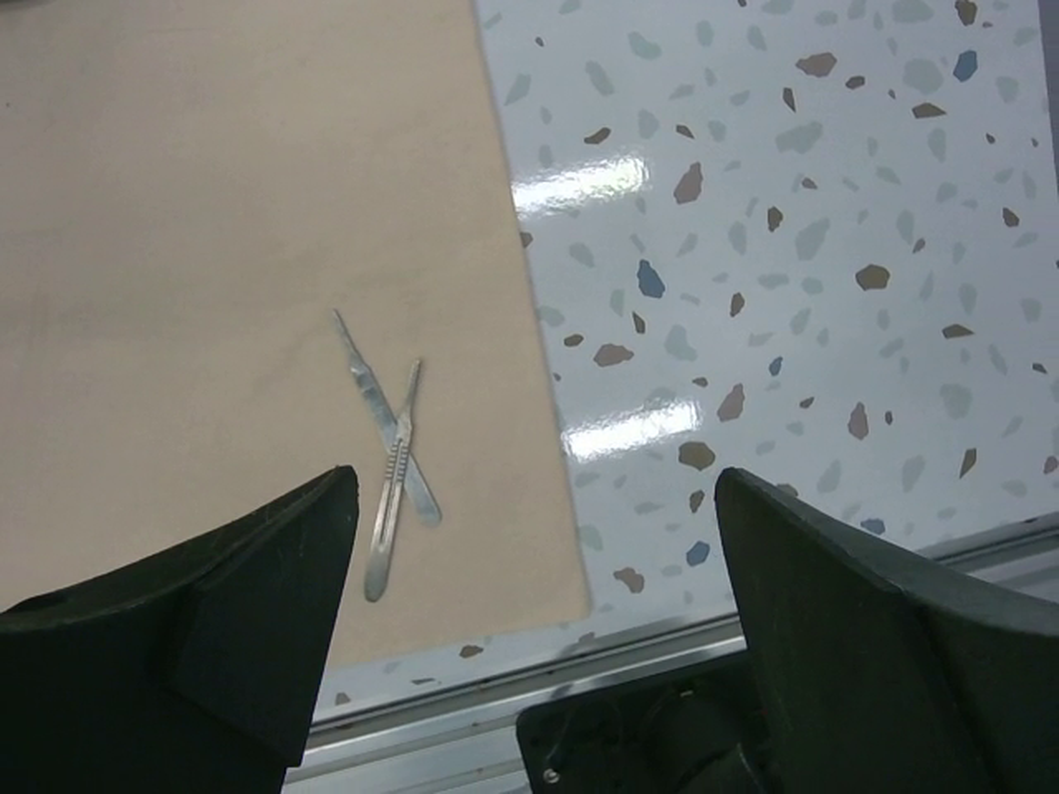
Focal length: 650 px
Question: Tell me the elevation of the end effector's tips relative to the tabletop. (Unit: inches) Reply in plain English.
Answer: I'd estimate 8.0 in.

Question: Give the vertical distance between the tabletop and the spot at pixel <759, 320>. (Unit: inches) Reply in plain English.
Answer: Its height is 0.0 in.

